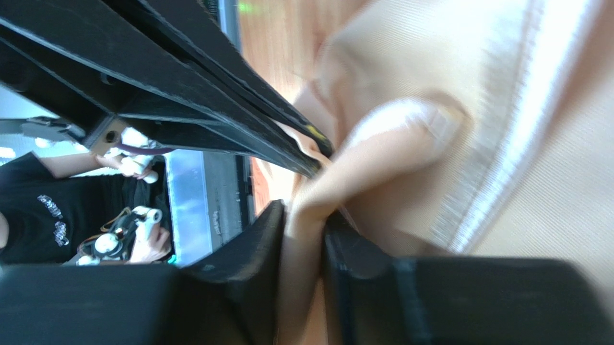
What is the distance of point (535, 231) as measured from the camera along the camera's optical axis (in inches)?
3.10

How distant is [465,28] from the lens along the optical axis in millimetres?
89

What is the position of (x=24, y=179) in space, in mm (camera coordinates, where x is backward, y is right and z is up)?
(-897, -817, -25)

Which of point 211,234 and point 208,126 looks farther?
point 211,234

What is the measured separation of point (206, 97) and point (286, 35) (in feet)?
0.348

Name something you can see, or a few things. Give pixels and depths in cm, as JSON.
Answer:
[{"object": "black shirt", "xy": [36, 208], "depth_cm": 87.0}]

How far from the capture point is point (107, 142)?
0.137 metres

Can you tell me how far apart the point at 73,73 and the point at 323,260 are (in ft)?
0.353

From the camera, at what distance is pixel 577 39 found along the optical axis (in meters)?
0.068

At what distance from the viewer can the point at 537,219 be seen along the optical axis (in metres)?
0.078

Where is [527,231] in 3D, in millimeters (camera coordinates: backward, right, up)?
(-80, 59, -16)

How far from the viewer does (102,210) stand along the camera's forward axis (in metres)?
0.987

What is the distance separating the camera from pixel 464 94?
90 millimetres

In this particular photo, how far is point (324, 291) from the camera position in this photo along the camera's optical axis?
11.5 centimetres

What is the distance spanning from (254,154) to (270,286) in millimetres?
54

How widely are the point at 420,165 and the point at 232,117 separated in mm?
63

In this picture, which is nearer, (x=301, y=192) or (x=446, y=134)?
(x=446, y=134)

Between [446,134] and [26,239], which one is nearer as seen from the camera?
[446,134]
